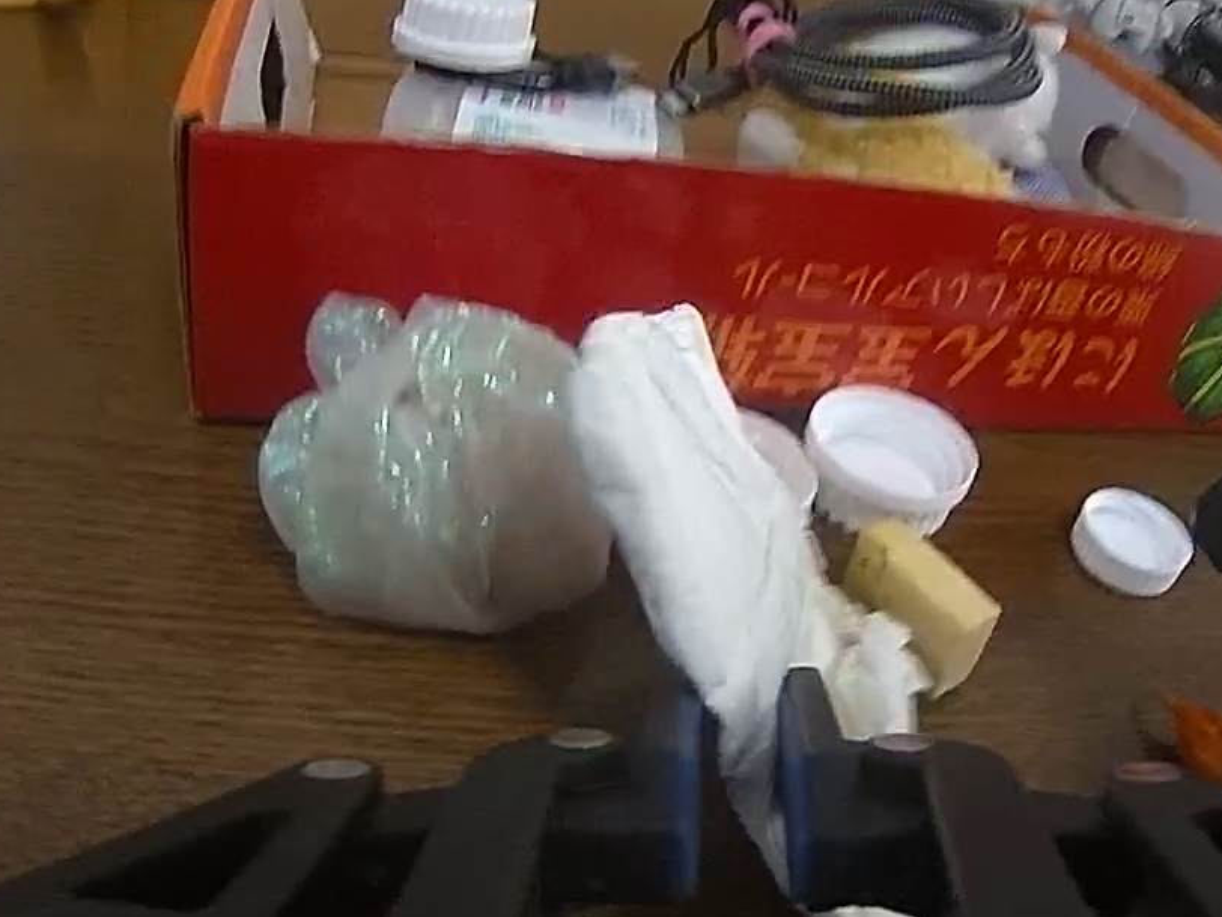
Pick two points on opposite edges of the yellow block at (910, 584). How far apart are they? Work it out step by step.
True span ≈ 3.5 cm
Opposite edges: (864, 527), (976, 665)
Span in the image = √((976 − 864)² + (665 − 527)²) = 178 px
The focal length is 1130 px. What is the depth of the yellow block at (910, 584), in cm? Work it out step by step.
Depth = focal length × true span ÷ span in the image = 1130 × 3.5 ÷ 178 = 22.2 cm
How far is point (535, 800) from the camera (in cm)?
9.0
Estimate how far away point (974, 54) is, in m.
0.310
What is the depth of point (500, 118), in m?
0.291
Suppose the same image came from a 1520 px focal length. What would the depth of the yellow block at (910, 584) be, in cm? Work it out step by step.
Depth = focal length × true span ÷ span in the image = 1520 × 3.5 ÷ 178 = 29.9 cm
